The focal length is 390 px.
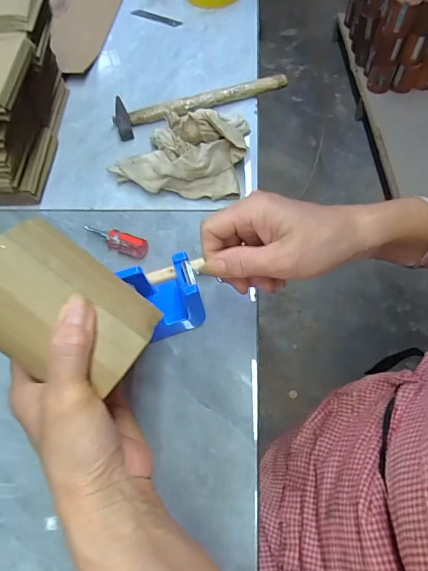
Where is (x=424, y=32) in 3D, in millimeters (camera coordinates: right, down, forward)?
(593, -717, 1057)

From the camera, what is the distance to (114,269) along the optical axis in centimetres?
42.9

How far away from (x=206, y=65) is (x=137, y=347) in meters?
0.496

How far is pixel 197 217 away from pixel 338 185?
0.989 meters

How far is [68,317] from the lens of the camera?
220 mm

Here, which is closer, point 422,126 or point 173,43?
point 173,43

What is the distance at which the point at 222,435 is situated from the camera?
0.350 m

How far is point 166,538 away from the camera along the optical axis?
21.9 cm

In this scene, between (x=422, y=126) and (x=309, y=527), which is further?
(x=422, y=126)

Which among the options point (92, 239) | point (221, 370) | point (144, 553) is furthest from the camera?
point (92, 239)

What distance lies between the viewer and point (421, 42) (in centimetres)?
109.3

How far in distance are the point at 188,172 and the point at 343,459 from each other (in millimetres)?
327

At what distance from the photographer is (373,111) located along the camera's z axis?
121.3 centimetres

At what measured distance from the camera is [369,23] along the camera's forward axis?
1.147 metres

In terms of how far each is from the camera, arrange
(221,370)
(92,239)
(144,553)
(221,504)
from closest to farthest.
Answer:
(144,553) → (221,504) → (221,370) → (92,239)

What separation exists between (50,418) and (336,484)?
0.822 feet

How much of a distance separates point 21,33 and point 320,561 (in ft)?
1.902

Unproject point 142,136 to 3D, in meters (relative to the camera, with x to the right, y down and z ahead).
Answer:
(-0.095, -0.198, 0.503)

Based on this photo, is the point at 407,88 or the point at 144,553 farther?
the point at 407,88

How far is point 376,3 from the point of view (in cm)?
108.9

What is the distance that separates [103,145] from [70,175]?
0.206ft

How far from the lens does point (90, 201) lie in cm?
47.2

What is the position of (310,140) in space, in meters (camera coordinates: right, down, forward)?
(0.343, -0.519, 1.357)
